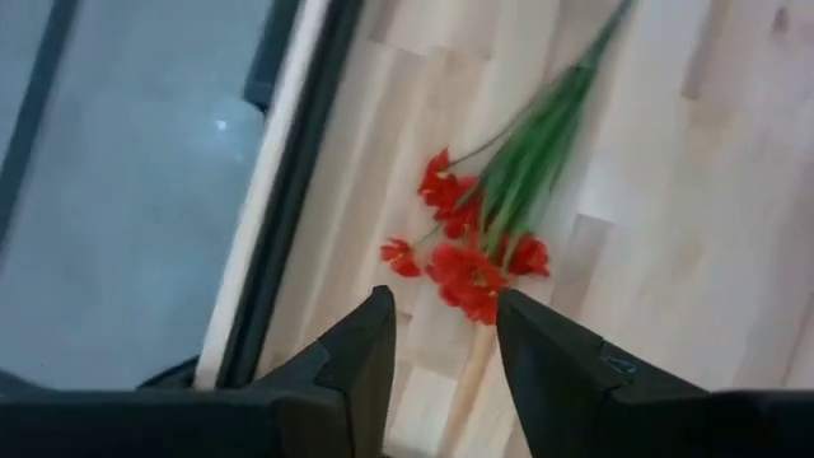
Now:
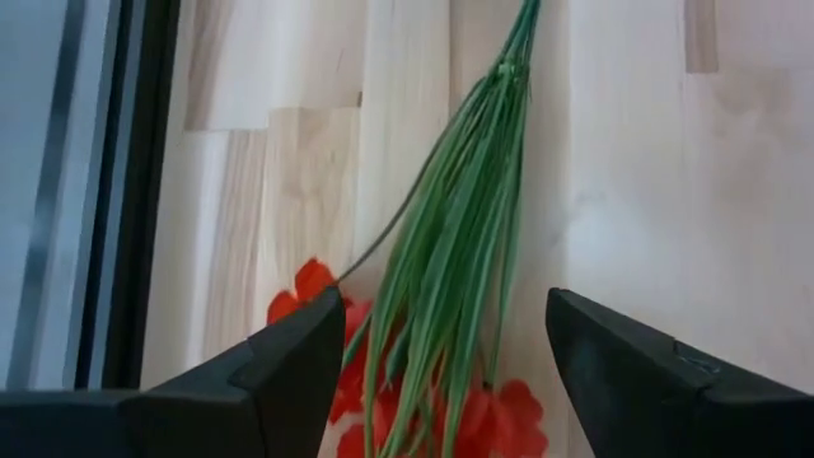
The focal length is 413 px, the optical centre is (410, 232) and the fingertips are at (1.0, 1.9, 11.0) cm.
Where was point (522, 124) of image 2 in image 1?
[585, 100]
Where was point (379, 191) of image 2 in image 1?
[488, 118]
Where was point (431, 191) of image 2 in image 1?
[526, 127]
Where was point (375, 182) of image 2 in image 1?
[487, 112]
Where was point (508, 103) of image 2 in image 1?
[581, 86]
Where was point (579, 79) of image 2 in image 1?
[623, 83]
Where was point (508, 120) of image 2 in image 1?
[578, 96]
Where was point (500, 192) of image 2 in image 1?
[563, 136]
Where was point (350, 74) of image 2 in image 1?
[485, 37]
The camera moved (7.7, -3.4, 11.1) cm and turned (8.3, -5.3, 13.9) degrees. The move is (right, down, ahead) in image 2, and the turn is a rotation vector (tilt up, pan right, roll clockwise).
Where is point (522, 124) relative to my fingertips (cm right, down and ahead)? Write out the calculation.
In image 1: (585, 100)
Lens distortion: small
Without the rotation = (585, 100) rotated by (-8.3, 5.3, -13.9) degrees = (593, 117)
Shift in x = 593 - 522 = 71 px
Pixels from centre = 593 - 410 = 183 px
Depth = (focal length × move right - pixels from centre × move ahead) / shift = (413 × 7.7 - 183 × 11.1) / 71 = (3180.1 - 2031.3) / 71 = 1148.8 / 71 = 16.2 cm
Right of the camera = (x - centre x) × depth / focal length = (522 - 410) × 16.2 / 413 = 4.4 cm
Down from the camera = (y - centre y) × depth / focal length = (124 - 232) × 16.2 / 413 = -4.2 cm
Offset = (right, down, depth) - fingertips = (4.4, -4.2, 16.2) - (1.0, 1.9, 11.0) = (3.4, -6.1, 5.2) cm
Would closing now pinch that exact spot? no
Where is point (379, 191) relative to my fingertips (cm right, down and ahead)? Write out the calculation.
In image 1: (488, 118)
Lens distortion: small
Without the rotation = (488, 118) rotated by (-8.3, 5.3, -13.9) degrees = (502, 159)
Shift in x = 502 - 379 = 123 px
Pixels from centre = 502 - 410 = 92 px
Depth = (focal length × move right - pixels from centre × move ahead) / shift = (413 × 7.7 - 92 × 11.1) / 123 = (3180.1 - 1021.2) / 123 = 2158.9 / 123 = 17.6 cm
Right of the camera = (x - centre x) × depth / focal length = (379 - 410) × 17.6 / 413 = -1.3 cm
Down from the camera = (y - centre y) × depth / focal length = (191 - 232) × 17.6 / 413 = -1.7 cm
Offset = (right, down, depth) - fingertips = (-1.3, -1.7, 17.6) - (1.0, 1.9, 11.0) = (-2.3, -3.6, 6.6) cm
Would closing now pinch that exact spot? no
